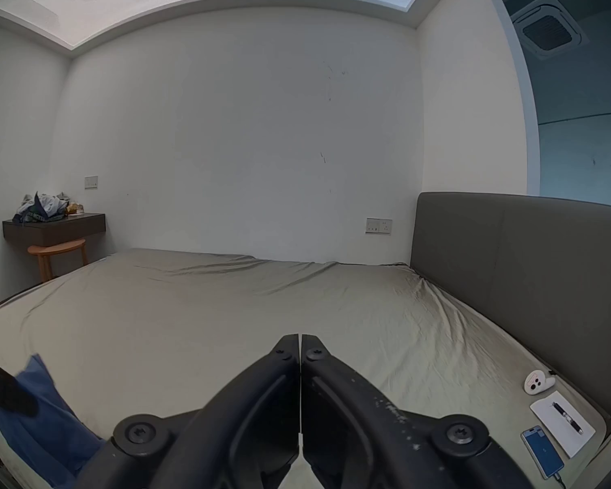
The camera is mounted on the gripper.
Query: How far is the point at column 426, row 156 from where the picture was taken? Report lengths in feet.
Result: 4.4 ft.
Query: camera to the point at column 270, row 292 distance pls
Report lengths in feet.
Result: 3.2 ft.
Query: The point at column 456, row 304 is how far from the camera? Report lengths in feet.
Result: 2.9 ft.
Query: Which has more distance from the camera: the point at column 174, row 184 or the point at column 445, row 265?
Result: The point at column 174, row 184.
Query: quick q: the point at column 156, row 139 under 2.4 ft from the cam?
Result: Nope.
